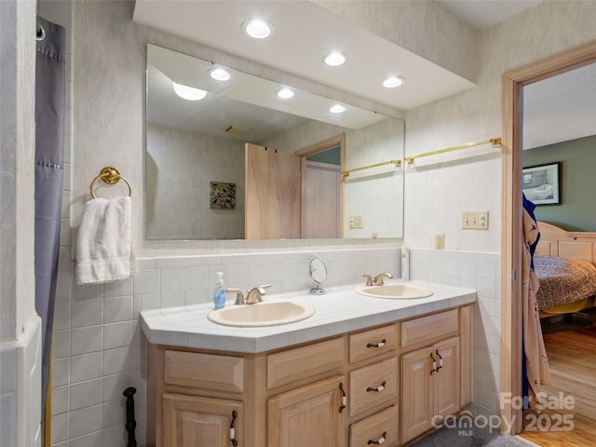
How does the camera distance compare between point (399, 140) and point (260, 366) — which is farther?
point (399, 140)

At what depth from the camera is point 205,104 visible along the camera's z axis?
1.67 metres

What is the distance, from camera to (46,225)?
1.15 m

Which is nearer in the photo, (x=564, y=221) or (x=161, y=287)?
(x=161, y=287)

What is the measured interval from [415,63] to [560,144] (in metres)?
4.37

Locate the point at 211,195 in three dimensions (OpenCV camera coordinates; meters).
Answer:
(-0.46, -0.15, 1.68)

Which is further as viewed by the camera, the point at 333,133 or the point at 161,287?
the point at 333,133

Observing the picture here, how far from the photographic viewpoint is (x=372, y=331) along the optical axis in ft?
4.85

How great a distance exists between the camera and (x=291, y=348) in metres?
1.24

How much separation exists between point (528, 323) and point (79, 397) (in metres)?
2.43

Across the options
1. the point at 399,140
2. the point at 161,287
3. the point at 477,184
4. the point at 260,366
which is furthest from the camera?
the point at 399,140

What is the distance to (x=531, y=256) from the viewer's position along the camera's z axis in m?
2.05

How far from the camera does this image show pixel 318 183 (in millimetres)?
2090

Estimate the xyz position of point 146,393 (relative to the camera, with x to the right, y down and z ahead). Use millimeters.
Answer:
(-686, 770, 1438)

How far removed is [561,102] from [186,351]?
392cm

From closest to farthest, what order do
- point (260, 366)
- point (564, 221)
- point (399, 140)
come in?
point (260, 366) < point (399, 140) < point (564, 221)

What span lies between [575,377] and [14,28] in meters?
3.69

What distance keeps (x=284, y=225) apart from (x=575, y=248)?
4608mm

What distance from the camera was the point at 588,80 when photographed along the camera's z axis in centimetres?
264

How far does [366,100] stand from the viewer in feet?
7.43

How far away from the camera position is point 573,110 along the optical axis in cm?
333

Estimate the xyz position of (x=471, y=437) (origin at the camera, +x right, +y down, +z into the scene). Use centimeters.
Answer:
(98, 121, 180)

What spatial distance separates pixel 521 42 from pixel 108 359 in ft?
8.84
